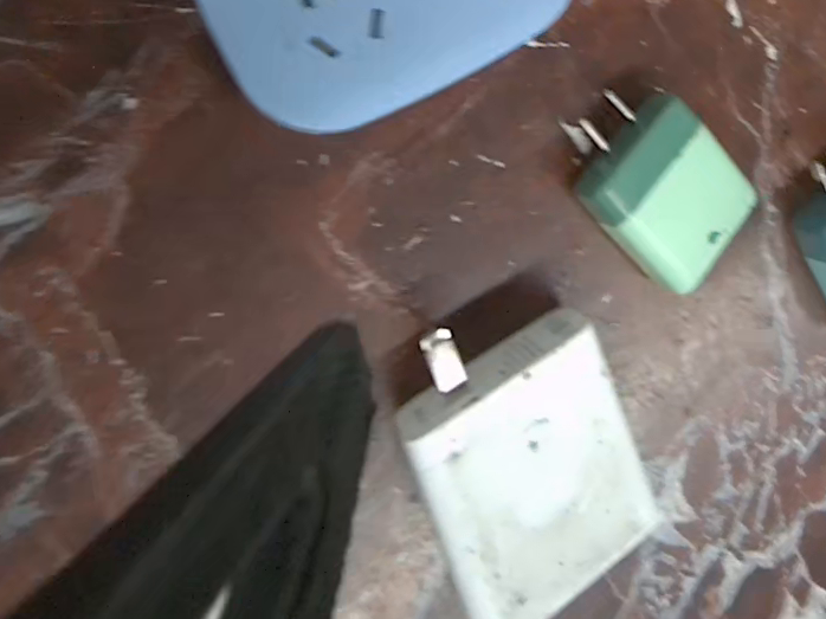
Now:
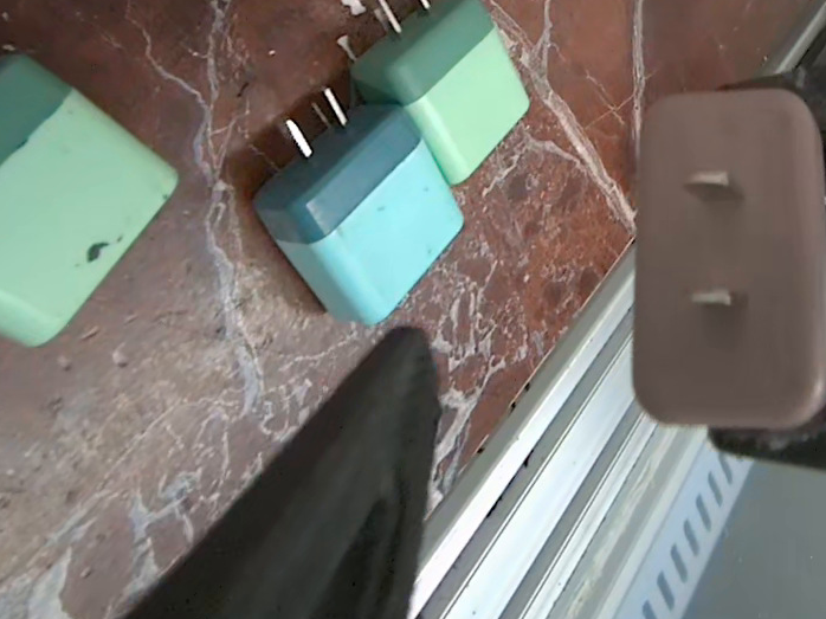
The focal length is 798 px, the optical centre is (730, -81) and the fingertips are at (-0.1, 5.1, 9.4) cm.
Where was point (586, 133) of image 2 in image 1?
out of view
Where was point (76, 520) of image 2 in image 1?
[689, 430]
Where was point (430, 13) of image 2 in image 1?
out of view
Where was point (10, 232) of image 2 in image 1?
[673, 212]
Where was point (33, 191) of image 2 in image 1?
[685, 186]
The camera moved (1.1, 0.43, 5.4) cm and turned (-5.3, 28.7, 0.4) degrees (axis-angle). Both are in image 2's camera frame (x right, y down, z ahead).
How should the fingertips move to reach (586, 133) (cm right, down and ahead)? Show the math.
In image 1: out of view, so can't triangulate
Depth by eye ~ 34.0 cm
Right of the camera ~ -6.1 cm
Down from the camera ~ 8.5 cm
Offset = (right, down, depth) - fingertips = (-6.1, 8.5, 34.0) - (-0.1, 5.1, 9.4) = (-6.0, 3.4, 24.6) cm
Would the fingertips close on that exact spot? no
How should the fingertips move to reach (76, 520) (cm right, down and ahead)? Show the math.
In image 1: (689, 430)
Lens distortion: small
With the camera's turn undone = (689, 430) rotated by (5.3, -28.7, -0.4) degrees = (259, 405)
Shift in x = 259 - 76 = 183 px
Pixels from centre = 259 - 730 = -471 px
Depth = (focal length * move right - pixels from centre * move ahead) / shift = (798 * 1.1 - (-471) * 5.4) / 183 = (877.8 - (-2543.4)) / 183 = 3421.2 / 183 = 18.7 cm
Right of the camera ~ -15.4 cm
Down from the camera ~ 13.2 cm
Offset = (right, down, depth) - fingertips = (-15.4, 13.2, 18.7) - (-0.1, 5.1, 9.4) = (-15.3, 8.1, 9.3) cm
Would the fingertips close on that exact spot? no
